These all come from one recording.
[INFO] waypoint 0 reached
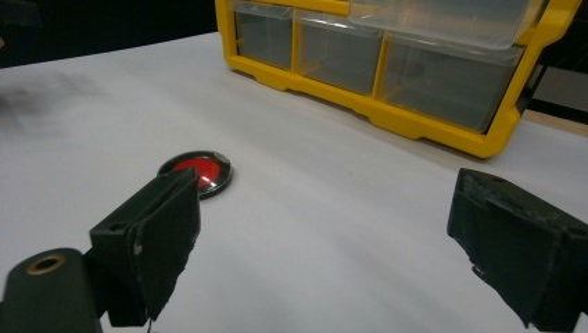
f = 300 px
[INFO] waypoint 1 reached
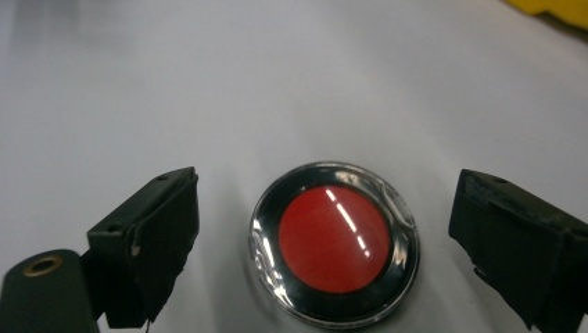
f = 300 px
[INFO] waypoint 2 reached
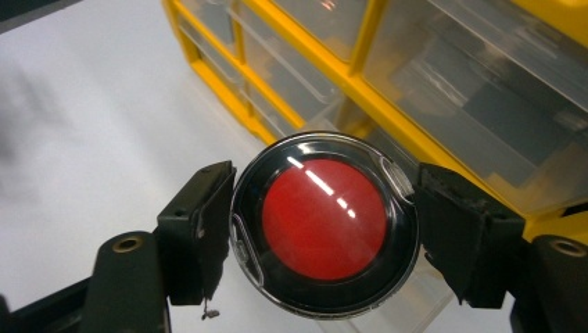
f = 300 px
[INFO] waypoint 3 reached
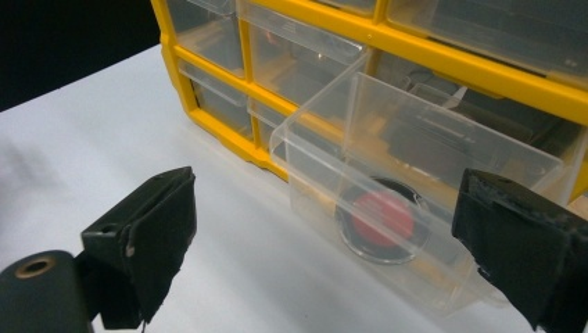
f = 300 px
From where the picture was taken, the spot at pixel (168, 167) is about 15 in away.
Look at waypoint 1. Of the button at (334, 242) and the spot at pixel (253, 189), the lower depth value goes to the button at (334, 242).
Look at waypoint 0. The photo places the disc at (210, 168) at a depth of 10 in.
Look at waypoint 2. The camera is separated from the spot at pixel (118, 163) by 15 in.
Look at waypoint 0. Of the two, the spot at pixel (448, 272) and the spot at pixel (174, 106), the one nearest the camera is the spot at pixel (448, 272).
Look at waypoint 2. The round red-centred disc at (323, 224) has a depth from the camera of 3 in.
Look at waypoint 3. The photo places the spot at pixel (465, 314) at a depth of 11 in.
